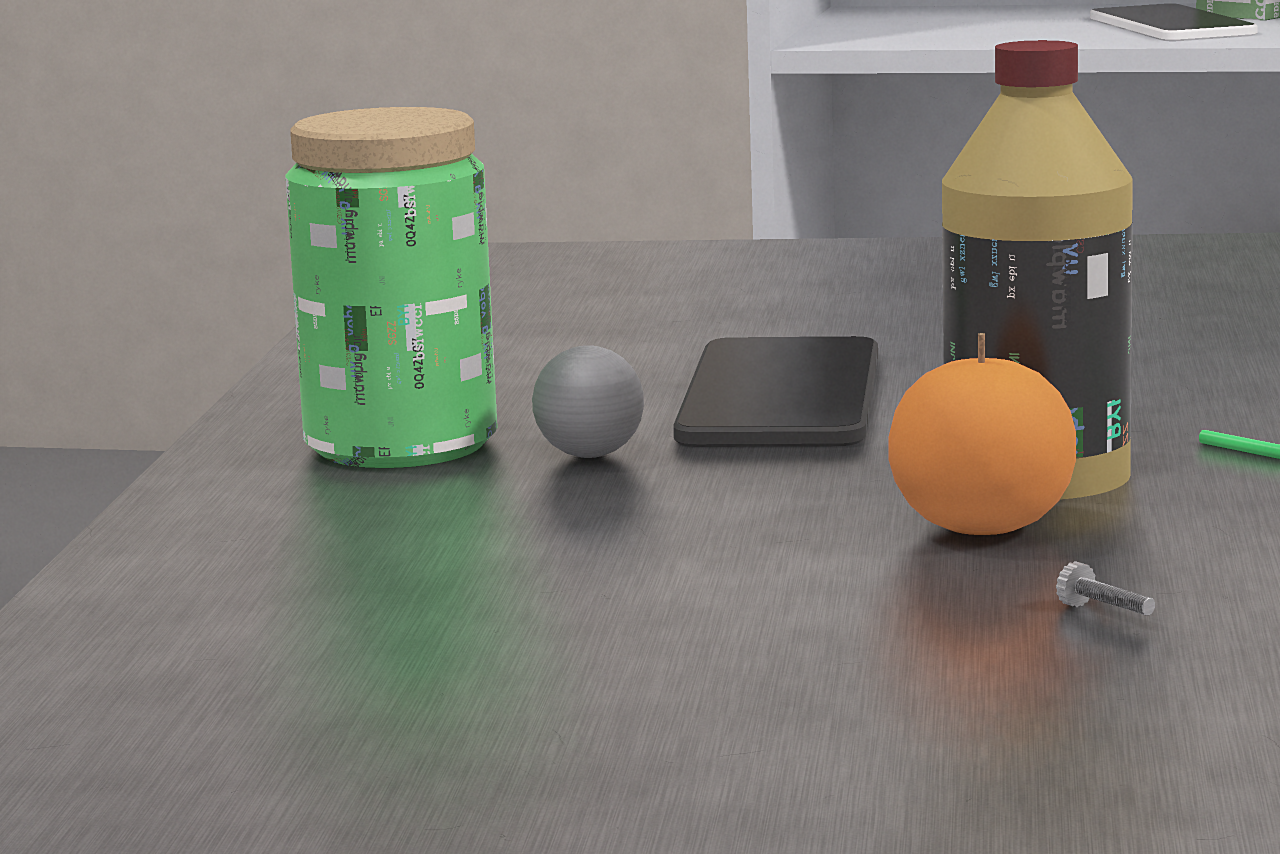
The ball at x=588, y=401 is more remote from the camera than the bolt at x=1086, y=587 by 0.182 metres.
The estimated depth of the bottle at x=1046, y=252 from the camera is 1.041 metres.
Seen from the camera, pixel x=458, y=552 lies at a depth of 1.029 metres.
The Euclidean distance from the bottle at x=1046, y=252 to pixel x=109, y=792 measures 0.405 metres.
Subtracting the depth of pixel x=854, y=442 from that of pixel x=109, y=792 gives -0.328 metres.
